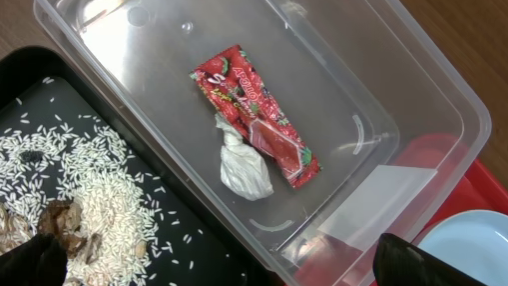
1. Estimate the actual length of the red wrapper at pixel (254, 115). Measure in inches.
5.3 in
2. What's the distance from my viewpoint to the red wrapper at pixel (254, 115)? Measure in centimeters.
27.7 cm
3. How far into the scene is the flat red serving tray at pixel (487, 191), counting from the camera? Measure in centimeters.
32.6 cm
